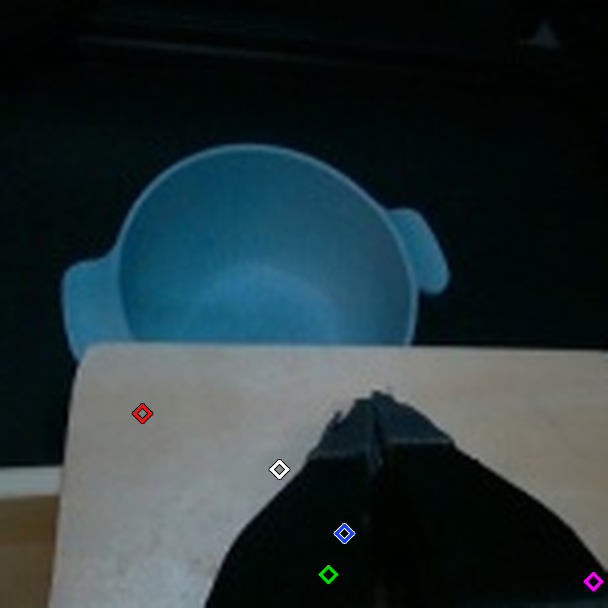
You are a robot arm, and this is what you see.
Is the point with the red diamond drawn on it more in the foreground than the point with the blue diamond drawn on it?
no
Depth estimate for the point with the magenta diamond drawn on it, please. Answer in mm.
75
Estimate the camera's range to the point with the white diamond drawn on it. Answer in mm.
134
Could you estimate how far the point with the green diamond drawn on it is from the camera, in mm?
81
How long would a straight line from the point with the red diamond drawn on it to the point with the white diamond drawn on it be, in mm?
31
